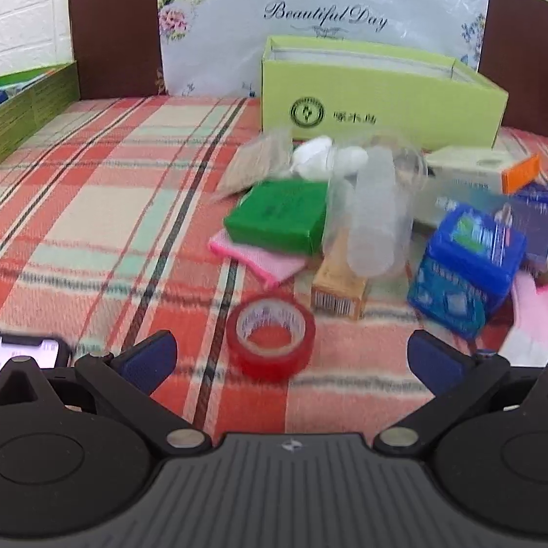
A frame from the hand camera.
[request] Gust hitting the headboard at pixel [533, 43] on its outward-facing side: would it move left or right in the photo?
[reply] Left.
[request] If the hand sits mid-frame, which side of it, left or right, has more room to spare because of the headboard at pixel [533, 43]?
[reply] Left.
